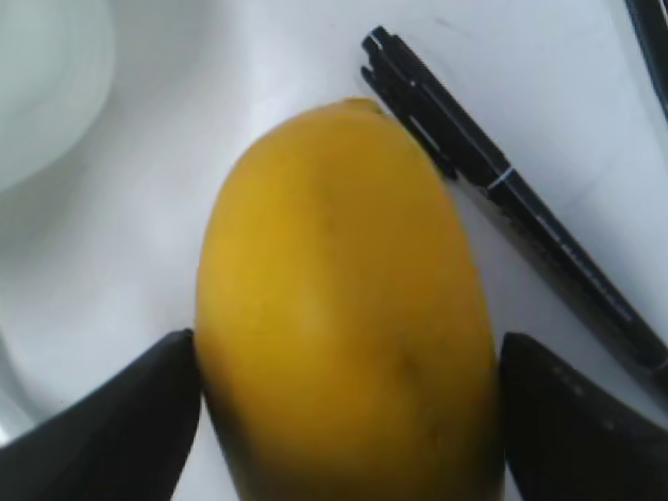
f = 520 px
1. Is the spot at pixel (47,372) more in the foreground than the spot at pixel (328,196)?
nope
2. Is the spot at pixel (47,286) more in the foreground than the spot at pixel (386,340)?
nope
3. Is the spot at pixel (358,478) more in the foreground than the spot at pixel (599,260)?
yep
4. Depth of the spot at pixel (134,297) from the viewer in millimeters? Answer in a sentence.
The distance from the camera to the spot at pixel (134,297) comes out to 151 mm.
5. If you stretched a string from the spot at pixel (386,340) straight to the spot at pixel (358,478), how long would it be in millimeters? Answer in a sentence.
The Euclidean distance from the spot at pixel (386,340) to the spot at pixel (358,478) measures 22 mm.
